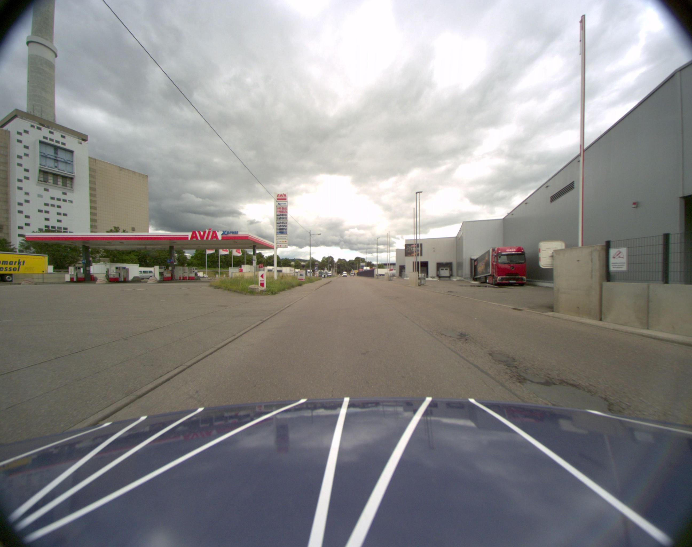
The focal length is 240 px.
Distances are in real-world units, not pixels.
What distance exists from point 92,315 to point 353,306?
1016 centimetres

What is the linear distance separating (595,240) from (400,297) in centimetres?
1295

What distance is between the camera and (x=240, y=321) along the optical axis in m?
8.40

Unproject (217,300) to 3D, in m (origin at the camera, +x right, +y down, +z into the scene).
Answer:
(-7.30, 1.38, 13.65)

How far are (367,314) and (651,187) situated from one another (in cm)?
1460

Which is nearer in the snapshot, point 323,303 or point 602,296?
point 602,296

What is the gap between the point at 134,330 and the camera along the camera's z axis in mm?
6808

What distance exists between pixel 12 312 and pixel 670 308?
2152cm

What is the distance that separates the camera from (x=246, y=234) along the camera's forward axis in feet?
86.0

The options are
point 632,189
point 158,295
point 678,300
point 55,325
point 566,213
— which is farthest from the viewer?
point 566,213

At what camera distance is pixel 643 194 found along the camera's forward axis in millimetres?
11651

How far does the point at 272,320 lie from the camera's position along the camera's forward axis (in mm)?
8770

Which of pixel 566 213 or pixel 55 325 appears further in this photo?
pixel 566 213

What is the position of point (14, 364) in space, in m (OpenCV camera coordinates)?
(-5.88, 1.55, 4.30)

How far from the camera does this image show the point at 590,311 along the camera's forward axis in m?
6.85

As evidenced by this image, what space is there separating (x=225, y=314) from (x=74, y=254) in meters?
107

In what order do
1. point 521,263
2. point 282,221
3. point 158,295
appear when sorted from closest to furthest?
point 158,295 → point 521,263 → point 282,221

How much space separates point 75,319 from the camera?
28.4 ft

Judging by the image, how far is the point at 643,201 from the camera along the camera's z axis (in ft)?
38.2

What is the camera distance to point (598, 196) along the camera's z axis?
15152 millimetres

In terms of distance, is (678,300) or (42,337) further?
(42,337)

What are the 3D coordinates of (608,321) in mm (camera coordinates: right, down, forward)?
(6847, 1179, 6371)

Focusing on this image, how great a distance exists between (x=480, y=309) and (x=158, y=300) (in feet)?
53.4
